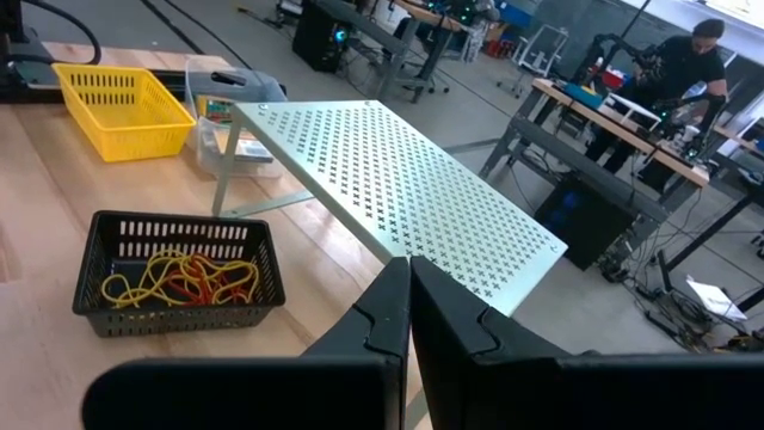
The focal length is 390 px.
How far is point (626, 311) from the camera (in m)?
2.476
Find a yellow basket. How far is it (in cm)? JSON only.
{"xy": [110, 111], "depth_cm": 54.0}
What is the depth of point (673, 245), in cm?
330.4
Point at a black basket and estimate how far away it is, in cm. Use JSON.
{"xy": [128, 234], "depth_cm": 35.9}
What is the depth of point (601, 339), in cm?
212.9
